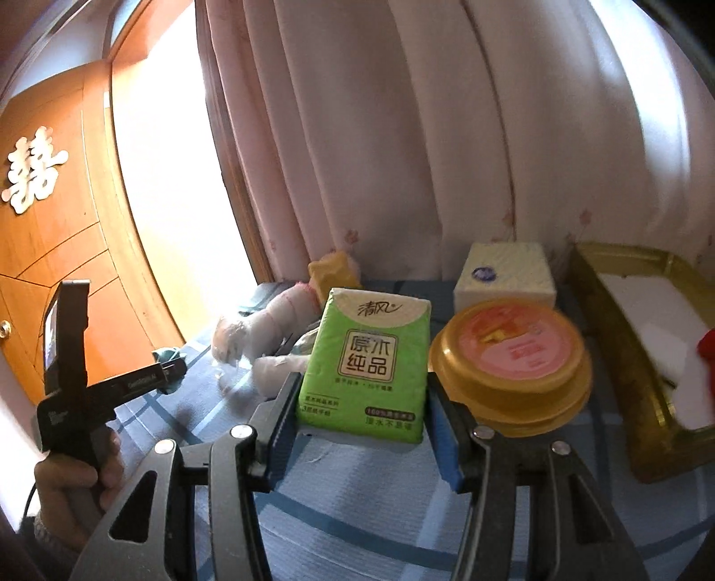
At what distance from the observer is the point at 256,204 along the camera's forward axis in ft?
1.217

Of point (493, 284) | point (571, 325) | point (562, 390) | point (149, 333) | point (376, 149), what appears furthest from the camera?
point (149, 333)

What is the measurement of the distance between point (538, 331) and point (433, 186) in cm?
21.1

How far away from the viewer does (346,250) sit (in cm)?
37.6

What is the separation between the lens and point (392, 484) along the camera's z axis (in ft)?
0.451

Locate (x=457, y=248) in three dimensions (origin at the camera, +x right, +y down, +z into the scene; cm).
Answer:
(12.2, -7.5, 32.4)

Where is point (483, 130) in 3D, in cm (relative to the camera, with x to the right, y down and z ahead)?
(13.2, -19.1, 22.8)

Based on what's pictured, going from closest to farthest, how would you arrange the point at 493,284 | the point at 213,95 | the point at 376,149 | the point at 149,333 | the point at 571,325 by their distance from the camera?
1. the point at 571,325
2. the point at 493,284
3. the point at 376,149
4. the point at 213,95
5. the point at 149,333

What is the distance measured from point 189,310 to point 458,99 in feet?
4.223

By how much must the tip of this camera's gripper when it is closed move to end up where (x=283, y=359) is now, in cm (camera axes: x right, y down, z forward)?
(-6.4, 0.5, 8.9)

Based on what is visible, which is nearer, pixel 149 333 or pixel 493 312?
pixel 493 312

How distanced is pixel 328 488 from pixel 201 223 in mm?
1049

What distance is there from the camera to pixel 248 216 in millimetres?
473

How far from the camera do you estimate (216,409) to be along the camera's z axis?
0.220 meters

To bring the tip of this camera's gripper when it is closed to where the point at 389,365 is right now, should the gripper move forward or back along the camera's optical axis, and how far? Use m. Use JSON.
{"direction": "back", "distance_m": 0.027}

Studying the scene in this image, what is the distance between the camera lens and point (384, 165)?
293 mm

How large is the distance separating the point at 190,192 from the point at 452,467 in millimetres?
1122

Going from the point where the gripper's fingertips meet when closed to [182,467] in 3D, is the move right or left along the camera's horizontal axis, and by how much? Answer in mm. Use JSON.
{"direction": "left", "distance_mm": 53}

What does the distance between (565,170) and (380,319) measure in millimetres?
292

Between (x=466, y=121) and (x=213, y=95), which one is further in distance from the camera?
(x=213, y=95)

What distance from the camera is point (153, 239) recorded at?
0.895 metres

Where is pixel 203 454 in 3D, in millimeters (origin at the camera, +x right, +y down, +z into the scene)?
(-47, 43, 63)

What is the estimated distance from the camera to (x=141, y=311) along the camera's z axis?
0.865m

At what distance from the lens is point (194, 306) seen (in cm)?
112.9

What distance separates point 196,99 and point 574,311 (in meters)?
1.073

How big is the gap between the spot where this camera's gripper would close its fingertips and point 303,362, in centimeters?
9.5

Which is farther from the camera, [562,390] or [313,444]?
[313,444]
